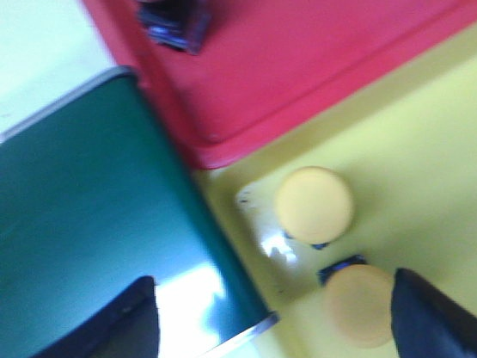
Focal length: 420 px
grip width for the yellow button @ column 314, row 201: 38mm
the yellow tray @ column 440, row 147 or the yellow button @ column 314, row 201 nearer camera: the yellow button
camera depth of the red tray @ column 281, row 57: 295mm
